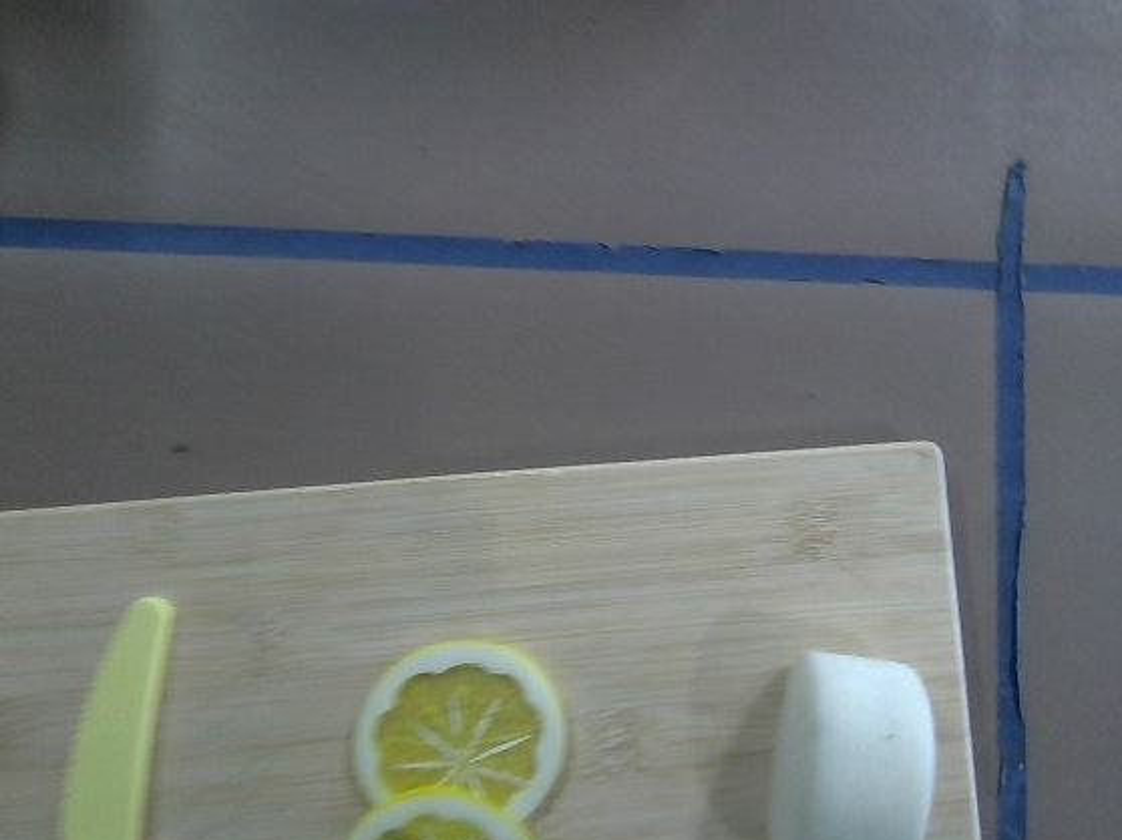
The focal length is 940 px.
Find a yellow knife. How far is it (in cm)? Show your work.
Location: (105, 802)
Endpoints: (68, 774), (147, 783)
Size in the image = sqrt((147 - 68)^2 + (783 - 774)^2) = 80 px
True size ≈ 2.3 cm
Depth = focal length * true size / size in the image = 940 * 2.3 / 80 = 27.0 cm
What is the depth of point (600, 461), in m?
0.299
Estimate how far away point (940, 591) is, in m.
0.289
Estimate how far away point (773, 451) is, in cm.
29.0
